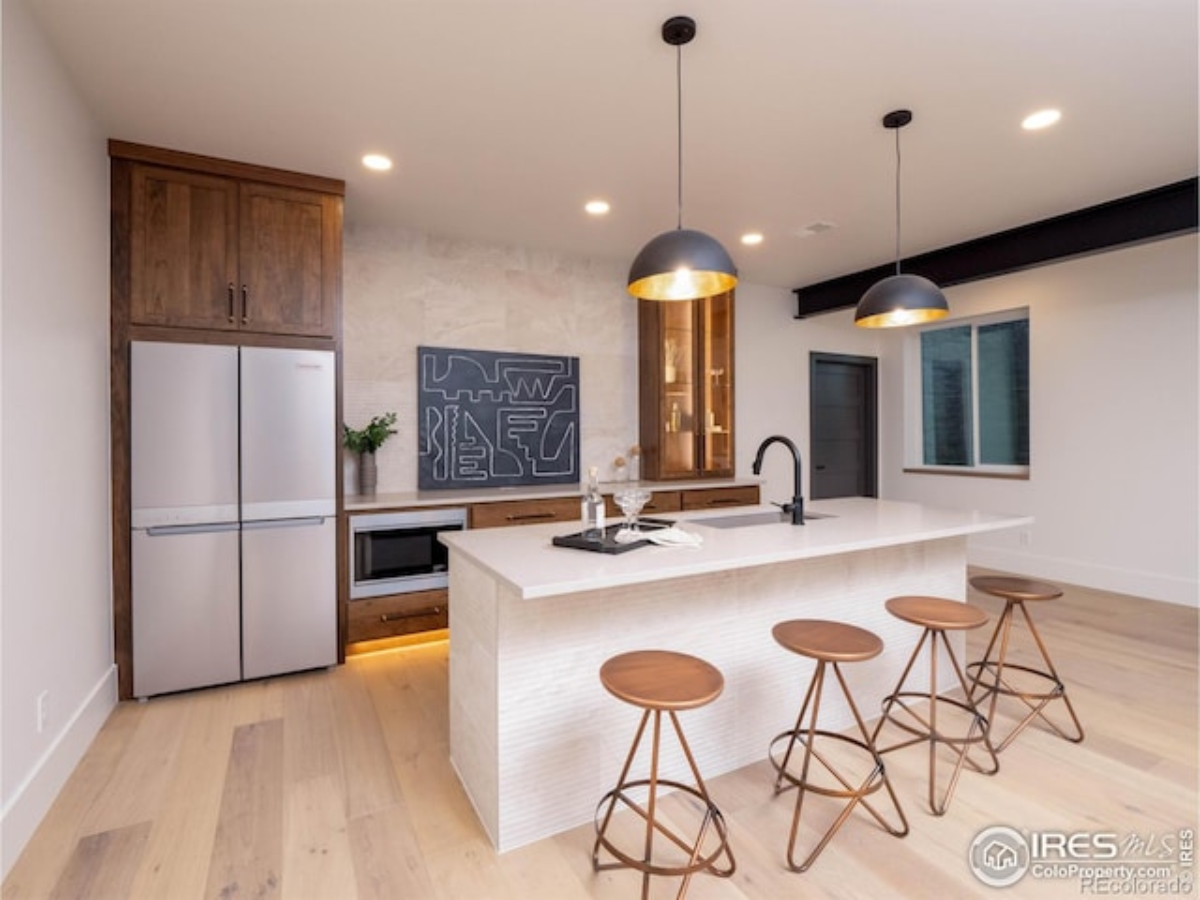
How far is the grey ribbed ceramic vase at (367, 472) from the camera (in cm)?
377.7
